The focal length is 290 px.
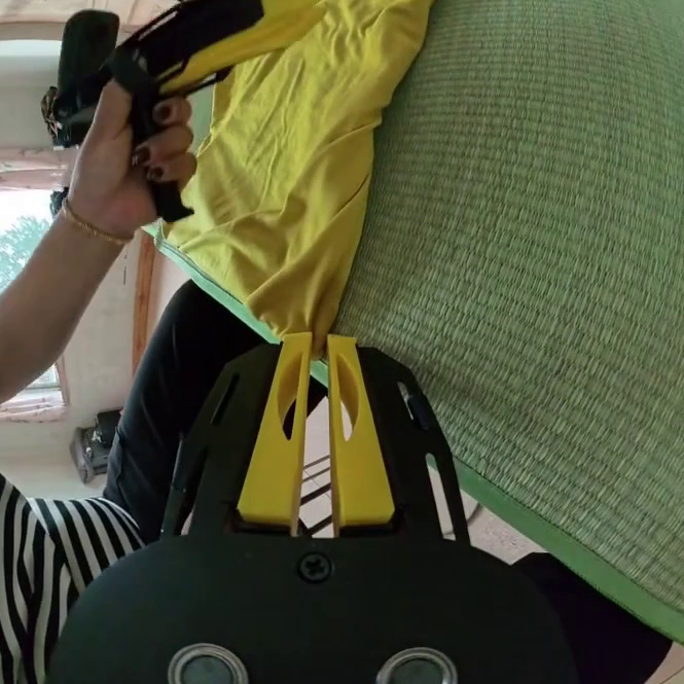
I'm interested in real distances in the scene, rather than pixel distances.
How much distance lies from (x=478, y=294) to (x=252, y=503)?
0.142 metres

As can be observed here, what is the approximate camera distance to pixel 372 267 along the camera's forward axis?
0.189 metres

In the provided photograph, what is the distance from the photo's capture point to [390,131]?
0.177 meters

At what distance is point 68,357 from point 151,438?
3.033 m

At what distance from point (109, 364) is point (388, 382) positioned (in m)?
3.377

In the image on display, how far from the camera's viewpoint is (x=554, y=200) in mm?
116

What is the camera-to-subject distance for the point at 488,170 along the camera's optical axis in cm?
13.8

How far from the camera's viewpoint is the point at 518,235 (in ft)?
0.428

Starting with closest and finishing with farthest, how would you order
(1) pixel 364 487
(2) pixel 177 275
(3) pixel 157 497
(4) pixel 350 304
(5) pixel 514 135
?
1. (1) pixel 364 487
2. (5) pixel 514 135
3. (4) pixel 350 304
4. (3) pixel 157 497
5. (2) pixel 177 275

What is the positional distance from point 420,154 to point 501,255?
0.287ft

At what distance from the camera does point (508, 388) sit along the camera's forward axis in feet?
0.444

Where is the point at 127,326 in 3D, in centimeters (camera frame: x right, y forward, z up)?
(-215.6, 242.7, 16.0)

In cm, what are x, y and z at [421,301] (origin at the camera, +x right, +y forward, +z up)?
(4.7, 16.8, 2.3)

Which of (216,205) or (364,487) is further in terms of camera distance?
(216,205)

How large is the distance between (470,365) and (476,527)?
738mm

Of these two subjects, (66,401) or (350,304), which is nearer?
(350,304)

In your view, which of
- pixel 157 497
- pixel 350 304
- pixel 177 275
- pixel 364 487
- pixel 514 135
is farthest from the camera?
pixel 177 275

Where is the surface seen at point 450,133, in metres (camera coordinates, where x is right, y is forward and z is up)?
(0.071, 0.150, 0.131)

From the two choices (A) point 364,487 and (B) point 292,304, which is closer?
(A) point 364,487

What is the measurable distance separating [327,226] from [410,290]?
0.229 ft

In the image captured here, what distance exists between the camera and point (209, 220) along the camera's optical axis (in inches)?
11.46

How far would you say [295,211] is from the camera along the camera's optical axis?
21.3cm

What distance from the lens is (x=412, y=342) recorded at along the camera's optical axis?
0.171 metres
